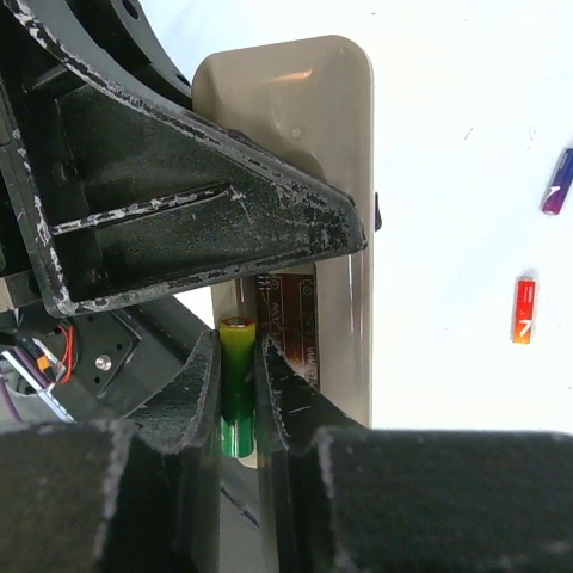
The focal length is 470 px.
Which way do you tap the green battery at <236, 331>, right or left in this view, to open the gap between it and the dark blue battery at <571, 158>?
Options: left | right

left

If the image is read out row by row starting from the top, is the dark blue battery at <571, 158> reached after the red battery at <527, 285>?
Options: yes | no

no

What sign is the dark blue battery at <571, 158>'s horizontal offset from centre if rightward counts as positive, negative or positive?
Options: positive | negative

positive

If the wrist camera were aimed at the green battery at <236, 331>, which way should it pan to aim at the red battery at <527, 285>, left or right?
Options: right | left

right

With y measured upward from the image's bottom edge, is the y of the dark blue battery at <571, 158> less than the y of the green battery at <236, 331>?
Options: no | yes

no

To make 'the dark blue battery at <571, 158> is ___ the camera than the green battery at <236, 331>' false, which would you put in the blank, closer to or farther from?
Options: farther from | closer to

closer to

